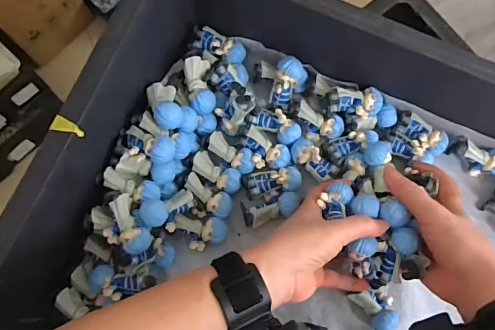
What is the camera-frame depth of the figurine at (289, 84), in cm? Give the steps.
Opposite edges: (295, 57), (284, 111)
Physical size across the line of sight ≈ 5.8 cm
Apparent size = √((295 − 284)² + (111 − 57)²) = 55 px
Focal length ≈ 420 px
Depth = focal length × physical size ÷ apparent size = 420 × 5.8 ÷ 55 = 44.3 cm
